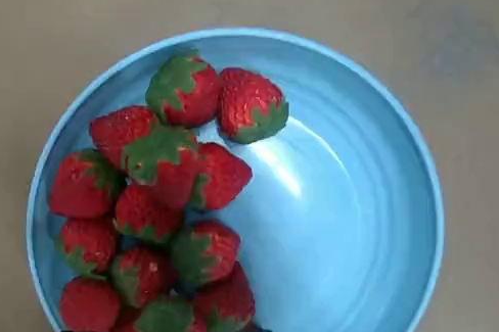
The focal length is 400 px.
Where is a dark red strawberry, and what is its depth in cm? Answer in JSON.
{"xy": [182, 94], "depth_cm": 16.3}
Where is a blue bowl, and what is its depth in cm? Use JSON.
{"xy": [336, 217], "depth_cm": 20.6}
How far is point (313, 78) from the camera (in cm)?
18.1
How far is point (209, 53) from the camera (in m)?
0.176
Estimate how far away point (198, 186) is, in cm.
17.2
